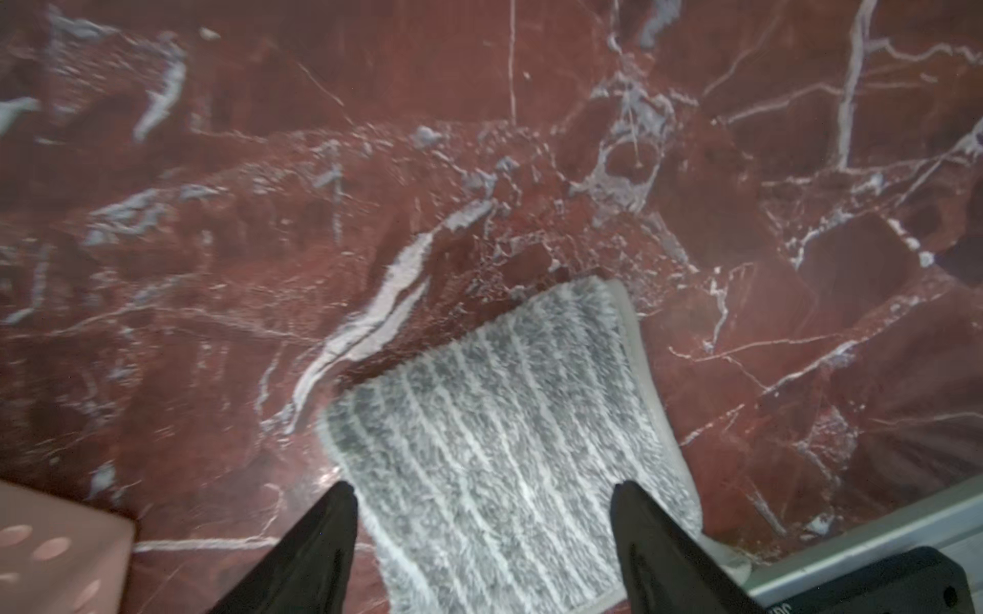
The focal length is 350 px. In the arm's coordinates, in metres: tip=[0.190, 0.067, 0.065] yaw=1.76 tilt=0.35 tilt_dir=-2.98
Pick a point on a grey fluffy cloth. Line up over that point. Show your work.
Grey fluffy cloth: at (483, 446)
Spot straight below the gripper: (484, 423)
Error right in the picture ~ -0.001 m
Error up in the picture ~ -0.010 m
Picture right, in the arm's axes = (cos(yaw), sin(yaw)) = (cos(1.76), sin(1.76)) = (-0.188, 0.982)
Picture up, in the arm's axes = (-sin(yaw), cos(yaw)) = (-0.982, -0.188)
Move = error right * picture right + error up * picture up = -0.001 * (-0.188, 0.982) + (-0.010) * (-0.982, -0.188) = (0.010, 0.001) m
New position = tip + move = (0.190, 0.067) + (0.010, 0.001) = (0.200, 0.068) m
Distance to move = sqrt(0.010**2 + 0.001**2) = 0.010 m
Lined up to begin with (within 0.02 m)? 0.010 < 0.02, so yes
